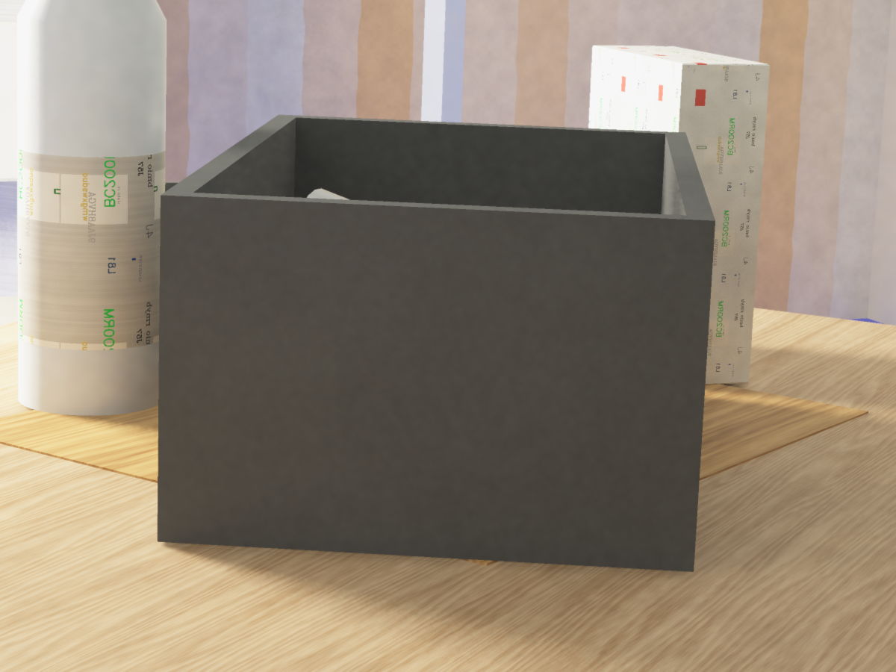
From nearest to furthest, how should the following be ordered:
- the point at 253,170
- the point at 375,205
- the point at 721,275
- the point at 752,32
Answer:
the point at 375,205 → the point at 253,170 → the point at 721,275 → the point at 752,32

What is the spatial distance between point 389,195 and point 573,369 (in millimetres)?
388

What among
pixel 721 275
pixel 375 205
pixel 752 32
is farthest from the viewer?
pixel 752 32

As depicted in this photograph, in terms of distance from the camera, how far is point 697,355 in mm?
1023

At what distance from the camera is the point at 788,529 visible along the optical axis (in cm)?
112.6

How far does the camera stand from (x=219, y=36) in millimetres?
4783

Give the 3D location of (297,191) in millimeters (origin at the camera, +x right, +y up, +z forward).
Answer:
(-96, 92, 1393)

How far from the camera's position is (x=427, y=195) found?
1388 millimetres

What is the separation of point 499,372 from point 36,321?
380 mm

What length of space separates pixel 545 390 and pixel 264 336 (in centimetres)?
13.6

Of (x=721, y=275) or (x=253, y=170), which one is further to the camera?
(x=721, y=275)

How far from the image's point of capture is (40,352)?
1.30 meters

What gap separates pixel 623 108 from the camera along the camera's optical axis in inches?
58.30

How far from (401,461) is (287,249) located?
0.12 metres

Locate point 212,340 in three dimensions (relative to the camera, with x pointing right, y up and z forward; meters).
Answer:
(-0.112, -0.002, 1.038)

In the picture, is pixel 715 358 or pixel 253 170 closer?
pixel 253 170

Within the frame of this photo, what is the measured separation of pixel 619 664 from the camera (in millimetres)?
919

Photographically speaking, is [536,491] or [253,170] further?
[253,170]

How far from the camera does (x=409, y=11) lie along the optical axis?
4.96m

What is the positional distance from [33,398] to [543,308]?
41.4 cm

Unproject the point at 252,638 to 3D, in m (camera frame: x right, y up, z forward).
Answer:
(-0.084, -0.130, 0.934)

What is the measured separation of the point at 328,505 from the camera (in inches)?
41.36

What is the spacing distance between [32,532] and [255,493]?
115 millimetres
